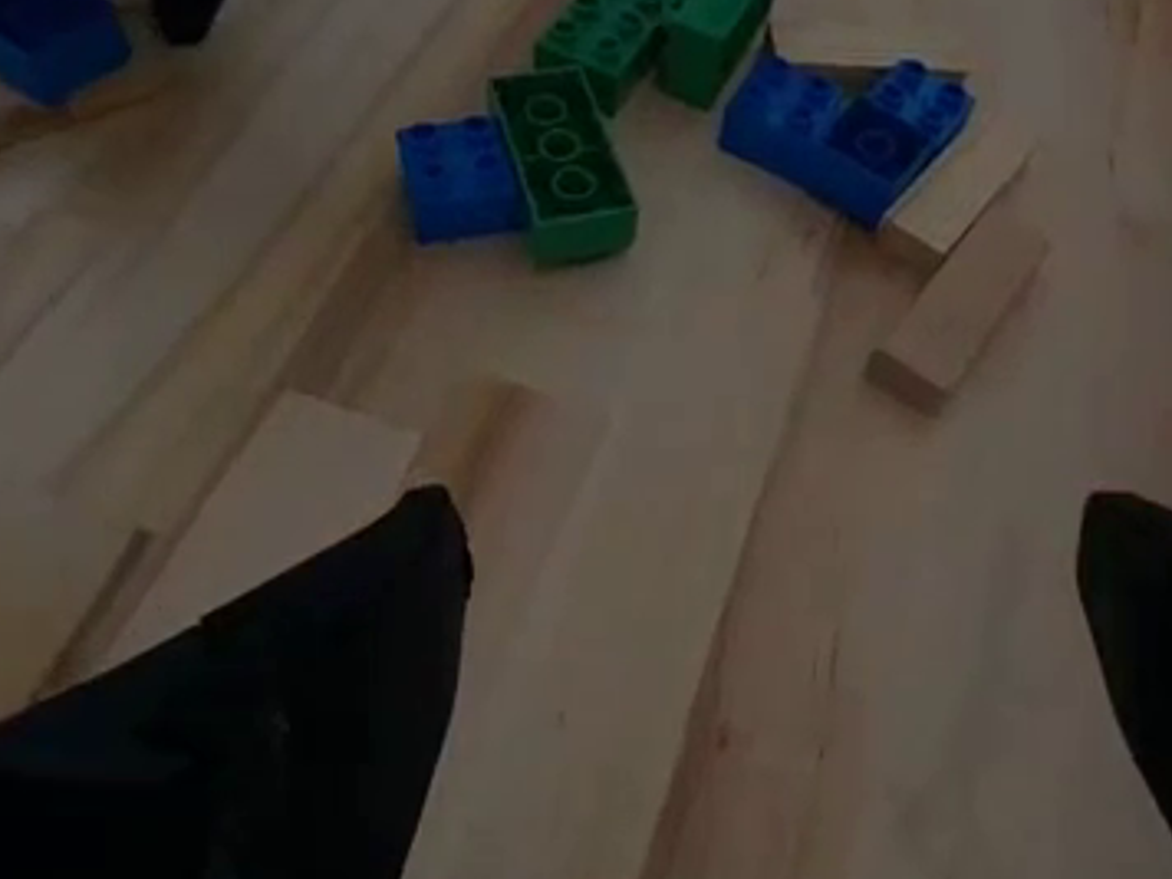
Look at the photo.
A grasp on the small blue block located at column 462, row 189 requires a jaw opening of about 3.3 cm.
From the viewpoint of this photo, the tan wooden block located at column 923, row 360 is 31.6 cm away.
A straight line from the small blue block located at column 462, row 189 to the tan wooden block located at column 923, row 360 would be 14.6 cm long.
The camera is separated from the small blue block located at column 462, row 189 by 32.0 cm.
